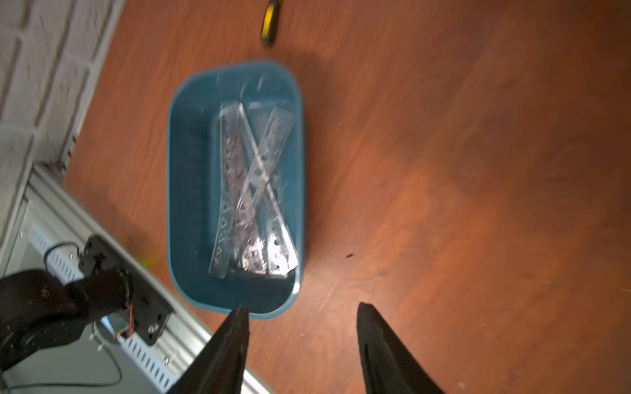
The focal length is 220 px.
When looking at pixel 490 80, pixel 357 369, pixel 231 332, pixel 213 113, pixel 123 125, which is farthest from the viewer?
pixel 123 125

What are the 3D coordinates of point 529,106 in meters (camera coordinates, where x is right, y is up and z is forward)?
(0.210, 0.078, 0.209)

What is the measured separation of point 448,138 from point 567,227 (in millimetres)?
127

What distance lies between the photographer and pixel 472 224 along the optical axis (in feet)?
0.734

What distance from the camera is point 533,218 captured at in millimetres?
210

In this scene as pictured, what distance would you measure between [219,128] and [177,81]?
0.102 m

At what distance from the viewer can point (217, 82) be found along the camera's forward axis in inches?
9.90

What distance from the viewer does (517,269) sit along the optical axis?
21.4 centimetres

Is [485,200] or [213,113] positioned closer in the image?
[485,200]

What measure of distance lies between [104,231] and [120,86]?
228 mm

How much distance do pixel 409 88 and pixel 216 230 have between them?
0.285 metres

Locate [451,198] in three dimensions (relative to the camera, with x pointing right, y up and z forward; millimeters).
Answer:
(148, -3, 228)

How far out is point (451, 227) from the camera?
22.9 centimetres

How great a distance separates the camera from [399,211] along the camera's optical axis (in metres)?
0.242

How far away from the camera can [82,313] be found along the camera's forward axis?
11.33 inches

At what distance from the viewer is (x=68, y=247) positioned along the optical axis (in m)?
0.397

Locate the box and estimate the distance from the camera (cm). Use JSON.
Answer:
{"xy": [191, 170], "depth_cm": 28.5}
